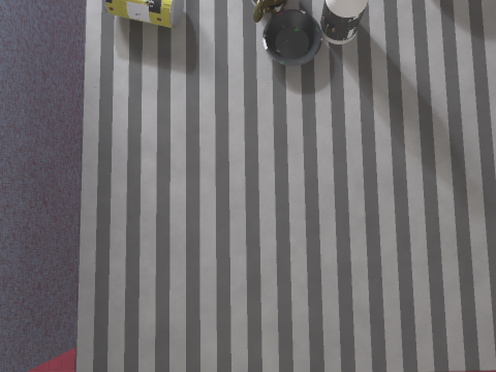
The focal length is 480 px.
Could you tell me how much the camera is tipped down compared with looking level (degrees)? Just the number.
82
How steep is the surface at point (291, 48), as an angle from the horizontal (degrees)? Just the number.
0
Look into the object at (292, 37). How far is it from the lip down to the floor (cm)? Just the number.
2
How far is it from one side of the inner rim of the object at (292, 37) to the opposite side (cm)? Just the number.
10
